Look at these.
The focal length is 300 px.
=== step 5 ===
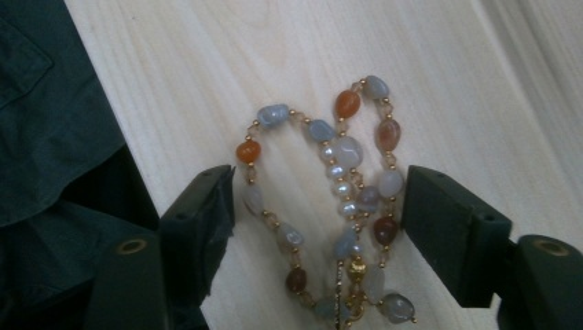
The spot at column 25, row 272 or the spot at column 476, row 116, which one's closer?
The spot at column 476, row 116

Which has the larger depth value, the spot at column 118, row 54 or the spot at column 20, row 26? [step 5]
The spot at column 20, row 26

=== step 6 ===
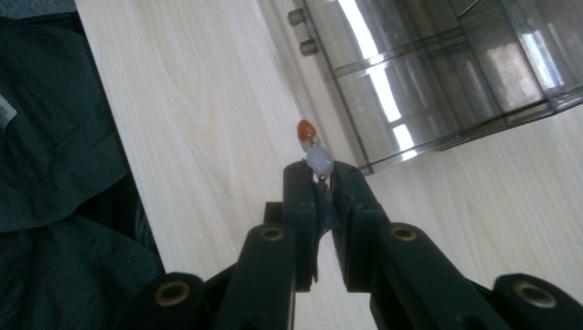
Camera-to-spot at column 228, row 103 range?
24.6 centimeters

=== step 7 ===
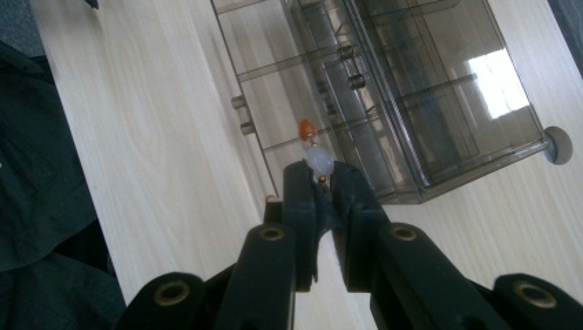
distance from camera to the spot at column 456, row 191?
33.8 centimeters

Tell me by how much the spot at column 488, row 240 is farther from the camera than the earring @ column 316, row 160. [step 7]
24.0 centimeters

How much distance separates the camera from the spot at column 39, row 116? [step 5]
17.8 centimeters

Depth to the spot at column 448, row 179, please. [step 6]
26.4 centimeters

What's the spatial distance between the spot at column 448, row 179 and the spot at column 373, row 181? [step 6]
7.1 centimeters

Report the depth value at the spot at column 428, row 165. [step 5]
10.8 centimeters

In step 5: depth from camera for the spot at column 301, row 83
10.9 centimeters

